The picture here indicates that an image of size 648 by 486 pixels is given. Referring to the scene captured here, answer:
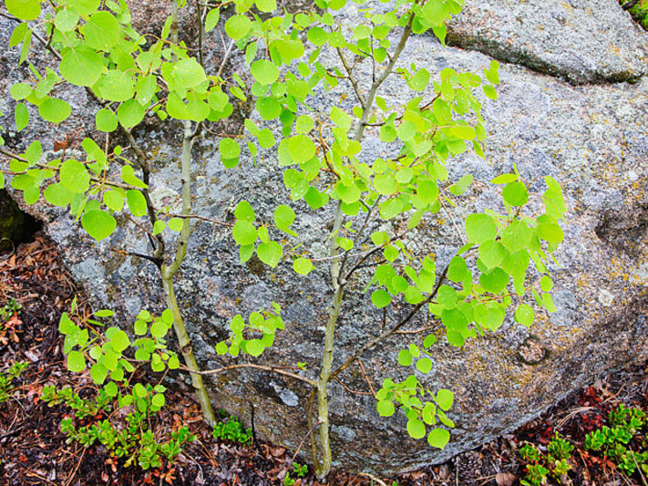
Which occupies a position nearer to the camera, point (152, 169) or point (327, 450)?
point (327, 450)

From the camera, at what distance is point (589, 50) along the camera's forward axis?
3.35 metres

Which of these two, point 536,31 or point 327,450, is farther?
point 536,31

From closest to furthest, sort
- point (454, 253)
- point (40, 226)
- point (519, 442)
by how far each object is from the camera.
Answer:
point (454, 253), point (519, 442), point (40, 226)

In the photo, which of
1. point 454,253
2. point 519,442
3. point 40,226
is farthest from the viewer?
point 40,226

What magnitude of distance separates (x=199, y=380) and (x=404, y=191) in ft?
6.74

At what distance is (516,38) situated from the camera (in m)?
3.30

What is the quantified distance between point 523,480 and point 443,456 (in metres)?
0.55

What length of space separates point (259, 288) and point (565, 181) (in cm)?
212

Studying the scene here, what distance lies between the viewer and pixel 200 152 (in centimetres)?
314

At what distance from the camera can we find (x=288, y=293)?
270 cm

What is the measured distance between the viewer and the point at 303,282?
8.80 feet

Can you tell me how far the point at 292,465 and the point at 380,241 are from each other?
6.38ft

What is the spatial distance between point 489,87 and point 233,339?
160 cm

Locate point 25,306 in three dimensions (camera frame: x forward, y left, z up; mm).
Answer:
(3557, 2451, -525)

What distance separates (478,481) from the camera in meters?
2.89

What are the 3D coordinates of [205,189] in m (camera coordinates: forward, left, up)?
(3.00, 0.83, 0.38)

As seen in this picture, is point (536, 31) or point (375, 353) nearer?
point (375, 353)

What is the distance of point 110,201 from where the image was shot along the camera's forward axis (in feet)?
4.54

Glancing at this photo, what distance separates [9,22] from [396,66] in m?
2.92

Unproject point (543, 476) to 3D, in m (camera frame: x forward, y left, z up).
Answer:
(2.82, -1.45, -1.54)

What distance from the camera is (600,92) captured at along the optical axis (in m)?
3.19

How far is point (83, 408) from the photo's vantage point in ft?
9.68
